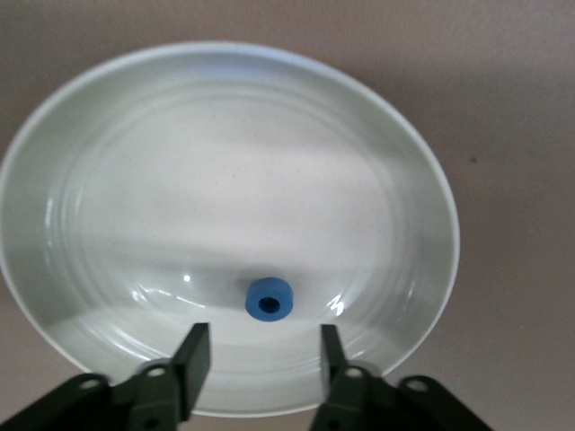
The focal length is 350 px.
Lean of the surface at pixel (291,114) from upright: 74°
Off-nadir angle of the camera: 28°
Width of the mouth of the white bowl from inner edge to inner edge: 187 millimetres
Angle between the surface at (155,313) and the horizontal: 9°
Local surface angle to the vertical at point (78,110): 37°
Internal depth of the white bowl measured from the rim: 23 millimetres
